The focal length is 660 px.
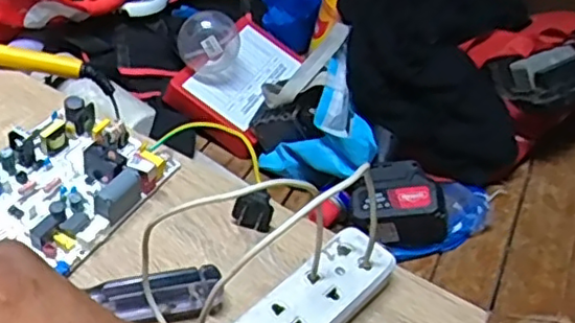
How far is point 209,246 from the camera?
0.456 meters

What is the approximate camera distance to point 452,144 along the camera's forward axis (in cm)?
93.5

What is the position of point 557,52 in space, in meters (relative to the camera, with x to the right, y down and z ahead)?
(0.356, -0.146, 0.923)

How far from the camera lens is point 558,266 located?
2.639 ft

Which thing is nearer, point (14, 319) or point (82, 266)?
point (14, 319)

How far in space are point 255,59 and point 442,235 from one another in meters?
0.406

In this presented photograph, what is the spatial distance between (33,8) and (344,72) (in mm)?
485

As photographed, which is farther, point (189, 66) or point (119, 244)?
point (189, 66)

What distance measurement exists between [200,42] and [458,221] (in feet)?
1.418

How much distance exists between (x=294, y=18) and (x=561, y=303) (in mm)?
597

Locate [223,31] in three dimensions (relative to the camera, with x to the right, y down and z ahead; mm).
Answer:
(-96, -192, 958)

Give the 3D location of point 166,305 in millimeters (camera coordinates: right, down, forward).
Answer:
(-74, 88, 397)

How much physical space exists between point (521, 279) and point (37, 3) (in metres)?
0.767

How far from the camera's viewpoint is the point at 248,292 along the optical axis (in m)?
0.435

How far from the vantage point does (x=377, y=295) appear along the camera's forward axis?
44.8 cm

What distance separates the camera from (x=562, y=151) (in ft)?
3.229

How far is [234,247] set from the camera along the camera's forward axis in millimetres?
459

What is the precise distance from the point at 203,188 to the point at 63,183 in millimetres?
104

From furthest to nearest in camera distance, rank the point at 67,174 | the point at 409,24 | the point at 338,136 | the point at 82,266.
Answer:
the point at 409,24
the point at 338,136
the point at 67,174
the point at 82,266

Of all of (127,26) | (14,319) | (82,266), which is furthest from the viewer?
(127,26)

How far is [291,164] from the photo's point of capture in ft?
3.071

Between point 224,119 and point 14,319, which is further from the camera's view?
point 224,119

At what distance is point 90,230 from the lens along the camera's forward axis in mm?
436
